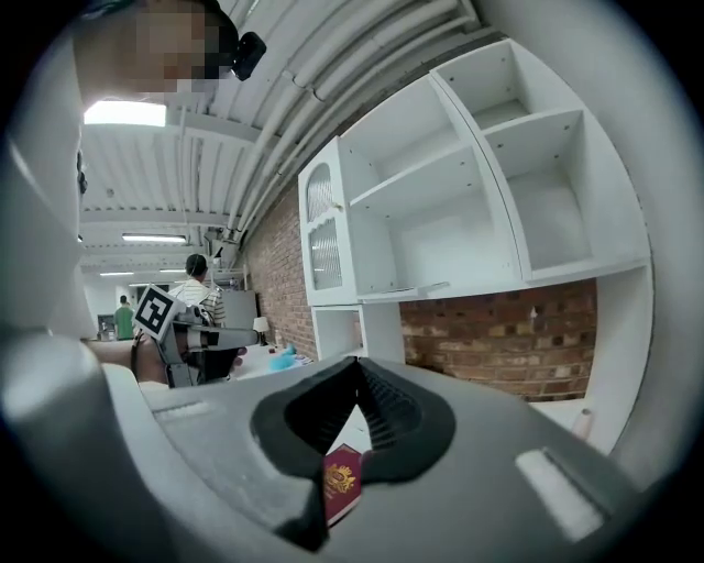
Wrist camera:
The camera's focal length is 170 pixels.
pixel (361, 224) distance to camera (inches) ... 22.0
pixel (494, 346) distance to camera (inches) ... 18.7
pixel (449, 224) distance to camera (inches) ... 20.8
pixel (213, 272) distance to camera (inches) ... 97.3
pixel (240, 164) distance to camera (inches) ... 61.6
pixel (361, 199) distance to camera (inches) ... 19.4
